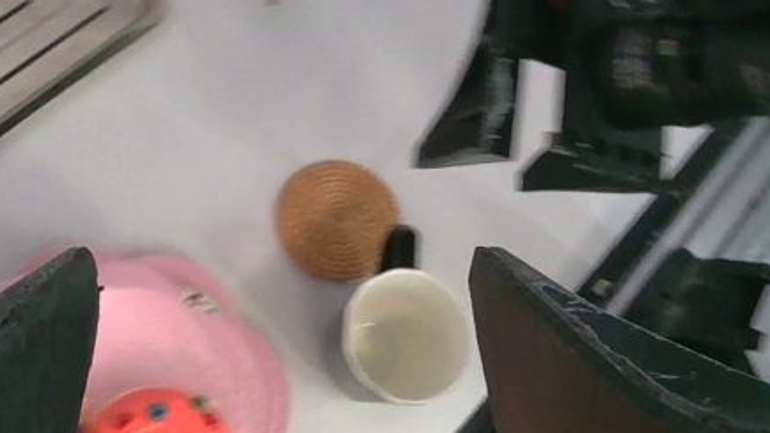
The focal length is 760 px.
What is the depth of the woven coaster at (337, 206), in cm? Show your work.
Real span: about 9.7 cm
Edges: (309, 272), (358, 166)
Span in the image = sqrt((358 - 309)^2 + (272 - 166)^2) = 117 px
Distance from the camera = focal length * real span / span in the image = 760 * 9.7 / 117 = 63.0 cm
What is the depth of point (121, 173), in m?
0.60
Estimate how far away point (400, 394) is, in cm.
48.0
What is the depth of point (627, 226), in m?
0.66
